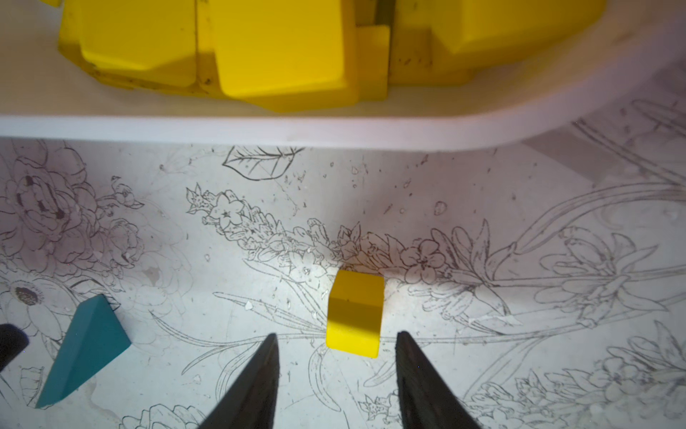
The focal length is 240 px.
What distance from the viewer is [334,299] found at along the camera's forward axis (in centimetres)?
10.7

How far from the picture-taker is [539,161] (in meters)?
0.101

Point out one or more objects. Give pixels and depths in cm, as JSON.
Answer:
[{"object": "teal wedge", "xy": [83, 345], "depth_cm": 15.5}, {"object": "white tray", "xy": [334, 130], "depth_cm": 4.9}, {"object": "flower-printed table", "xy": [520, 186], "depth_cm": 10.5}]

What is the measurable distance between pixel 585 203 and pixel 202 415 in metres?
0.260

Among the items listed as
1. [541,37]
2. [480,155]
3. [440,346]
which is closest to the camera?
[541,37]

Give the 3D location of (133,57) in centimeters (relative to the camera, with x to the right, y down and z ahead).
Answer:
(-6.7, -4.7, 7.9)

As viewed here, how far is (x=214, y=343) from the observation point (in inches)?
6.30

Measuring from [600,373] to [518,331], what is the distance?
0.040m

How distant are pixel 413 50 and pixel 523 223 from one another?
83mm

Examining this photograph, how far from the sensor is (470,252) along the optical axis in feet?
0.376

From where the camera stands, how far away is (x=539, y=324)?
0.115 metres

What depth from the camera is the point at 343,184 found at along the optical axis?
12.0 cm

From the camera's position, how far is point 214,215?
139 millimetres

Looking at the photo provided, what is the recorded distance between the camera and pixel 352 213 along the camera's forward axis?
122mm

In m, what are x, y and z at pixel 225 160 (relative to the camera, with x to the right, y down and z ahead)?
(-0.060, -0.025, 0.130)

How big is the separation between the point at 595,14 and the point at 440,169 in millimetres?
62

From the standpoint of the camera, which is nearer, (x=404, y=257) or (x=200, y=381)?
(x=404, y=257)

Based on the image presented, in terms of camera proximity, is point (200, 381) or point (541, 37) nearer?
point (541, 37)
